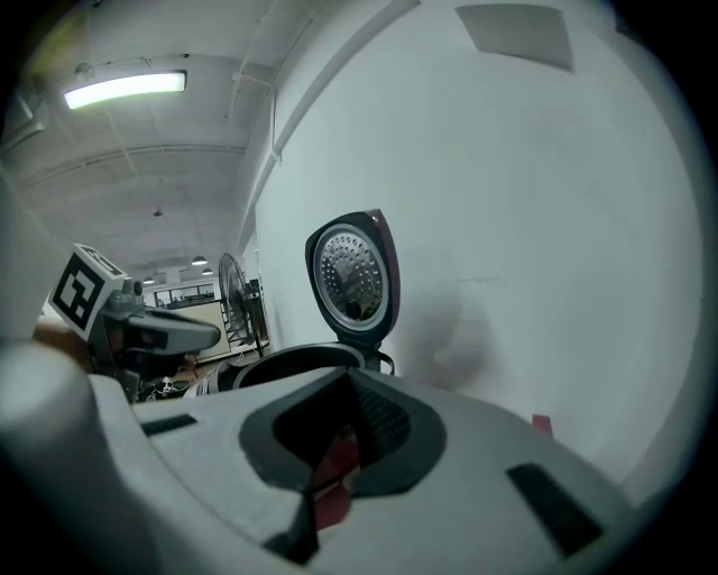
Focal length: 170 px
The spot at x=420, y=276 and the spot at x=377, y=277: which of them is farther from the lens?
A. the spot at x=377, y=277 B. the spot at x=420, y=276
B

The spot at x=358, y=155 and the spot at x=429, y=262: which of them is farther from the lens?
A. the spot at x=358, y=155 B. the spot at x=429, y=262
A

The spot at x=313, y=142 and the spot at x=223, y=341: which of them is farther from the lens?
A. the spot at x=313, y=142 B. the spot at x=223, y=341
B

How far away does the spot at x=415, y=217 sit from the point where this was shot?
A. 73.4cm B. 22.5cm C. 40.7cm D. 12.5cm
C

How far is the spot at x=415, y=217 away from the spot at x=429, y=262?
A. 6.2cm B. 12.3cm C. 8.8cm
B

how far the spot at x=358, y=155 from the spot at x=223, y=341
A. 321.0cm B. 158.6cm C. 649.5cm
A

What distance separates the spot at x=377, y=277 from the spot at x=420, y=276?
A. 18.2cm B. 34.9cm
A

